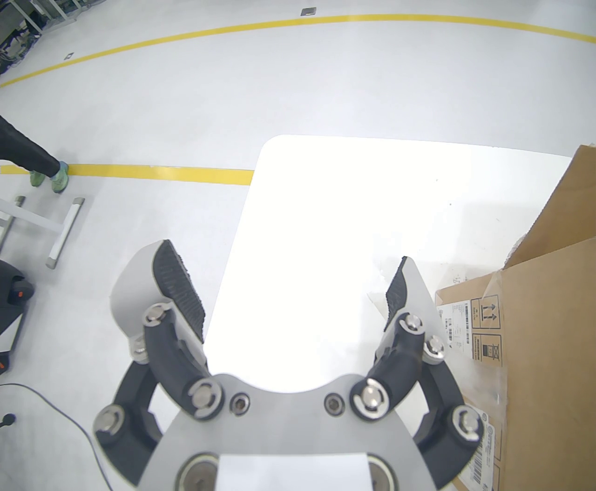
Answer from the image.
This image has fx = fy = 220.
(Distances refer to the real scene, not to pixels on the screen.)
Measured point to point, the spot at column 412, row 235 and the spot at column 477, row 96 are 144.4 cm apart.
The estimated depth of the spot at column 452, row 67 from the camera is 127.0 cm.
Relative to the camera, the spot at column 477, row 96 sits at a depth of 118.1 cm.
Comparing the spot at column 521, row 198 and the spot at column 367, row 105, the smaller distance from the camera belongs to the spot at column 521, row 198.
